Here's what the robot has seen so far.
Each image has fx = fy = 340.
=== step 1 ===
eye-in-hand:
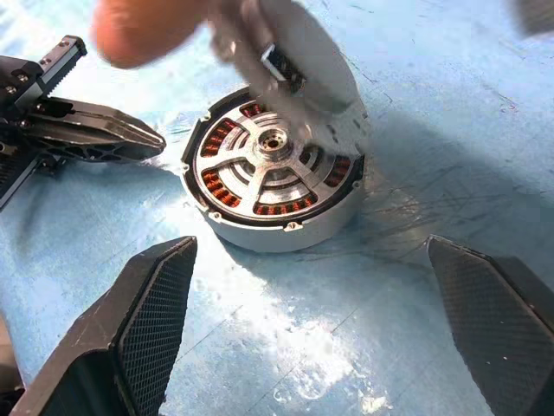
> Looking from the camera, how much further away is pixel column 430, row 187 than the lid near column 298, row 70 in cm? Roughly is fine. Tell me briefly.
Depth difference is 6 cm.
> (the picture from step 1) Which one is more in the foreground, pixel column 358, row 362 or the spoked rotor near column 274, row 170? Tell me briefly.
That's pixel column 358, row 362.
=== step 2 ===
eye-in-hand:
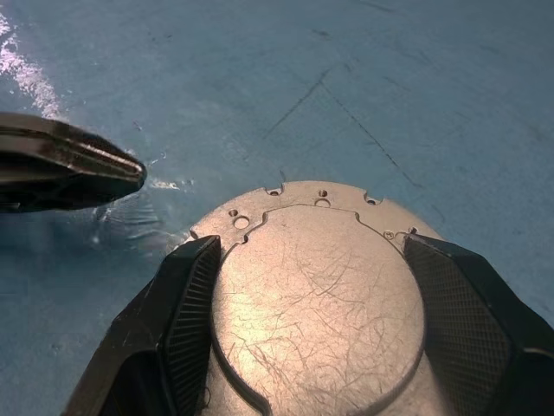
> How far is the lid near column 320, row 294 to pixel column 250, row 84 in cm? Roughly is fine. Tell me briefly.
Around 15 cm, point to point.
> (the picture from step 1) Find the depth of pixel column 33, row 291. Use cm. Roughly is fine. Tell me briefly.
Estimated at 18 cm.
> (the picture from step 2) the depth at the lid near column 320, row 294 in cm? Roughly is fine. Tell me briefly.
The lid near column 320, row 294 sits about 9 cm away.
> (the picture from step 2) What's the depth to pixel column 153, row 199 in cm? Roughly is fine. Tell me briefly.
Roughly 15 cm from the viewpoint.
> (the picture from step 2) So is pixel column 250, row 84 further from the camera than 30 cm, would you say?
No.
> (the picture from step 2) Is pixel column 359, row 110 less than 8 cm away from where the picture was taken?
No.
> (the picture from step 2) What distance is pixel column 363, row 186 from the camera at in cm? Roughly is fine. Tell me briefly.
Roughly 16 cm.
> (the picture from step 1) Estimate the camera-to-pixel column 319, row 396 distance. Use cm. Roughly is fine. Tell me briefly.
Depth: 14 cm.
